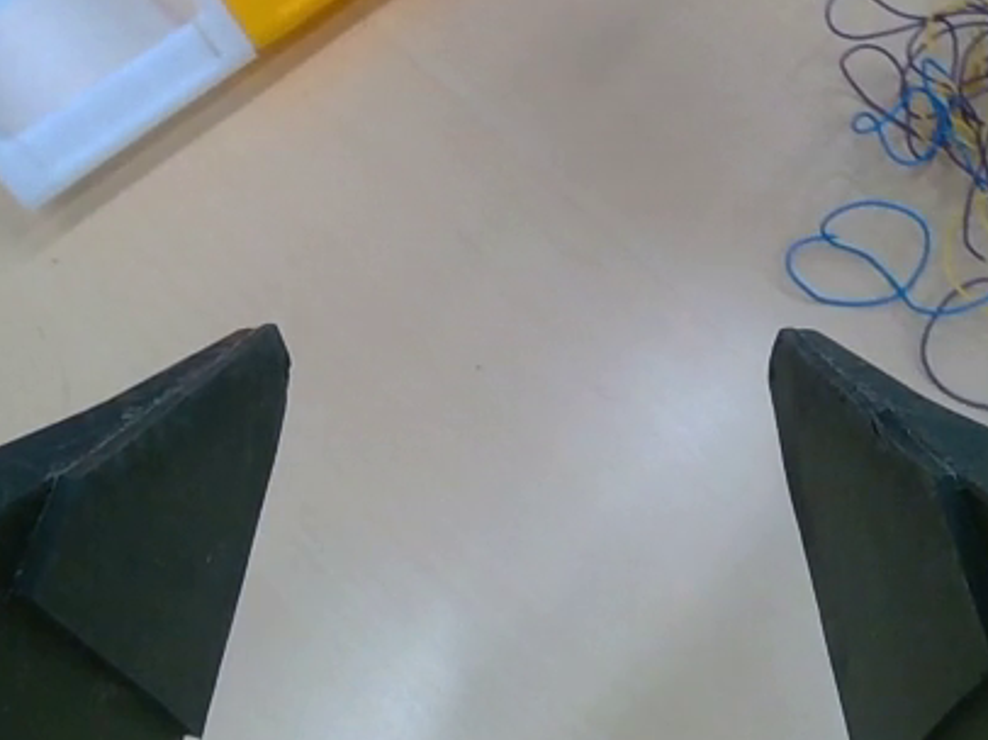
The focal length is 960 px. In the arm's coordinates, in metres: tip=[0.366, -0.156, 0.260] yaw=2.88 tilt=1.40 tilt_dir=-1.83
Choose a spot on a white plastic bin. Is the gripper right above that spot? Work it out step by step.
White plastic bin: at (47, 10)
Where the gripper would land: (550, 596)
Gap right in the image ≈ -0.253 m
Gap up in the image ≈ 0.275 m
Image right, in the arm's axes = (cos(yaw), sin(yaw)) = (cos(2.88), sin(2.88)) = (-0.966, 0.259)
Image up, in the arm's axes = (-sin(yaw), cos(yaw)) = (-0.259, -0.966)
Move = gap right · image right + gap up · image up = -0.253 · (-0.966, 0.259) + 0.275 · (-0.259, -0.966) = (0.173, -0.331) m
New position = tip + move = (0.366, -0.156) + (0.173, -0.331) = (0.539, -0.487) m
Length of the move = √(0.173² + (-0.331)²) = 0.373 m
Lined up (within 0.02 m)? 0.373 ≥ 0.02, so no
